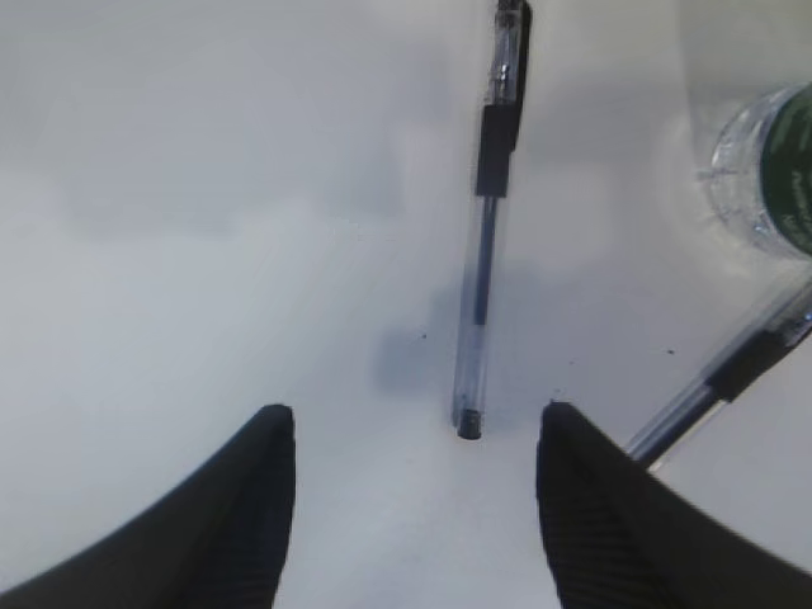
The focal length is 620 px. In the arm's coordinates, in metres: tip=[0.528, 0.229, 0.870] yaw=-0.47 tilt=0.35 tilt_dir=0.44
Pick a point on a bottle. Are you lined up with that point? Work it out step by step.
Bottle: pixel (759, 176)
Spot straight below the gripper: (355, 352)
Gap right in the picture ≈ 0.126 m
Gap up in the picture ≈ 0.058 m
Picture right, in the arm's axes = (cos(yaw), sin(yaw)) = (cos(-0.47), sin(-0.47)) = (0.892, -0.453)
Picture up, in the arm's axes = (-sin(yaw), cos(yaw)) = (0.453, 0.892)
Move = gap right · picture right + gap up · picture up = 0.126 · (0.892, -0.453) + 0.058 · (0.453, 0.892) = (0.139, -0.005) m
Target = tip + move = (0.528, 0.229) + (0.139, -0.005) = (0.667, 0.224) m
Distance to move = √(0.139² + (-0.005)²) = 0.139 m
Lined up (within 0.02 m)? 0.139 ≥ 0.02, so no
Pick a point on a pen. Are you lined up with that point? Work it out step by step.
Pen: pixel (751, 358)
Spot straight below the gripper: (355, 352)
Gap right in the picture ≈ 0.145 m
Gap up in the picture ≈ -0.006 m
Picture right, in the arm's axes = (cos(yaw), sin(yaw)) = (cos(-0.47), sin(-0.47)) = (0.892, -0.453)
Picture up, in the arm's axes = (-sin(yaw), cos(yaw)) = (0.453, 0.892)
Move = gap right · picture right + gap up · picture up = 0.145 · (0.892, -0.453) + (-0.006) · (0.453, 0.892) = (0.127, -0.071) m
Target = tip + move = (0.528, 0.229) + (0.127, -0.071) = (0.655, 0.158) m
Distance to move = √(0.127² + (-0.071)²) = 0.145 m
Lined up (within 0.02 m)? 0.145 ≥ 0.02, so no
